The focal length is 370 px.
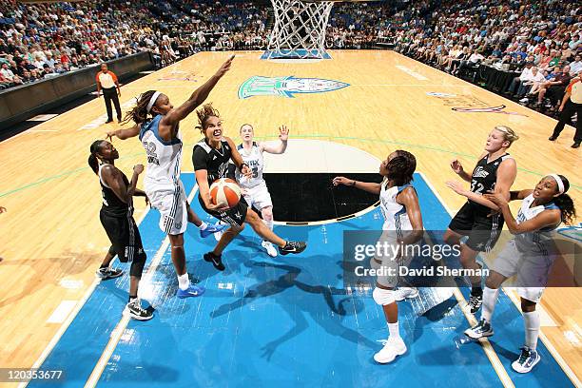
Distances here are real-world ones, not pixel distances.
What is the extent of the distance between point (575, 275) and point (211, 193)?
4.51 m

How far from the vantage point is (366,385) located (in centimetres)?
316

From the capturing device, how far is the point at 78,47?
55.6 ft

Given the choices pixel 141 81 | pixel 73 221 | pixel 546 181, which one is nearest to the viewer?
pixel 546 181

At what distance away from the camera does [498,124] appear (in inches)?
409

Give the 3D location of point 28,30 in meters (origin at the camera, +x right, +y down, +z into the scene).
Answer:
(-11.24, -6.97, 15.84)

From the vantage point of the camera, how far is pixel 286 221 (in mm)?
5605

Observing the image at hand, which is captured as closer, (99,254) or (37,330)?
(37,330)

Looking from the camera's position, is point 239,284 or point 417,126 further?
point 417,126

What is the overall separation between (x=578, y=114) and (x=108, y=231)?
9787 millimetres

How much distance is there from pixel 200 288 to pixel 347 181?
80.9 inches

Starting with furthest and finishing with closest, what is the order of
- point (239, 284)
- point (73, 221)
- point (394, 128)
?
1. point (394, 128)
2. point (73, 221)
3. point (239, 284)

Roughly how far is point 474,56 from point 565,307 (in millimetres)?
16199

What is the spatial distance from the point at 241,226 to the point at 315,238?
1.45 metres

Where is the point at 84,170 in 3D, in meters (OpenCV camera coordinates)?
(-4.22, -0.48, 7.55)

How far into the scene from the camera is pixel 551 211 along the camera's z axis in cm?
285

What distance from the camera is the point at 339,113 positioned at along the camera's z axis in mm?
11500

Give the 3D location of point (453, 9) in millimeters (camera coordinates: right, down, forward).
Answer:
(12309, -13969, 28125)

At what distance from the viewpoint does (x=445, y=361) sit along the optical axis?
133 inches

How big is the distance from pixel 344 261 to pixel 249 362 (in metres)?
1.85

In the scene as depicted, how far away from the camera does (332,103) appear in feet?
41.8

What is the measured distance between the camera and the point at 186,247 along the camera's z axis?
509cm

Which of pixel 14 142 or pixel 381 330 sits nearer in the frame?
pixel 381 330
